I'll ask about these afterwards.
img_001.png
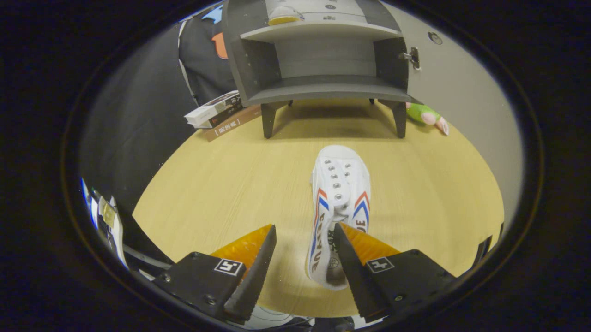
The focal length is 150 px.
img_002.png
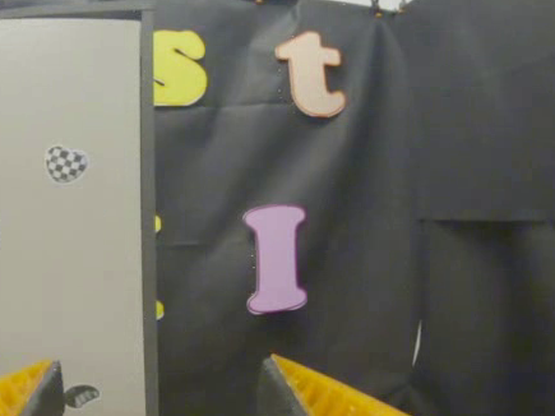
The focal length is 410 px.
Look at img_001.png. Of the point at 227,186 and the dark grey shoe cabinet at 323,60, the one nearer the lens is the point at 227,186.
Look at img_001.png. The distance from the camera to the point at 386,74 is 0.315 m.
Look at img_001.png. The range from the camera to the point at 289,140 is 0.384 m.
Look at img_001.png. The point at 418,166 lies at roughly 0.250 m from the camera.
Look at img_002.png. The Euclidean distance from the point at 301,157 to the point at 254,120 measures 0.157 m.
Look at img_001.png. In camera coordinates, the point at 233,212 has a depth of 0.227 m.
